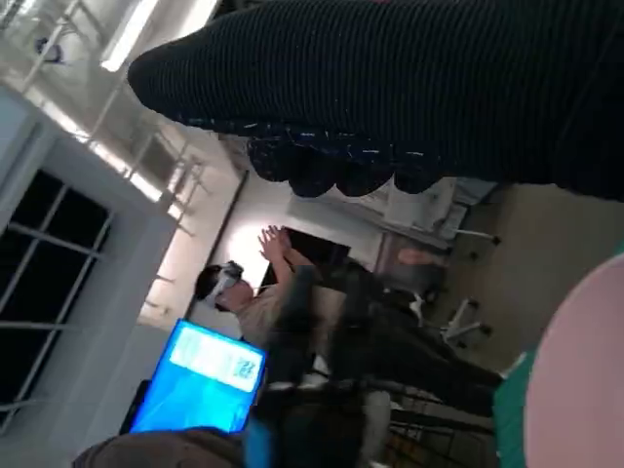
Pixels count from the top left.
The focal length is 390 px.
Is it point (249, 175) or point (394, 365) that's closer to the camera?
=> point (394, 365)
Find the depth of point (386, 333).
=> 1.51 meters
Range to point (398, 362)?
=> 1.49 meters
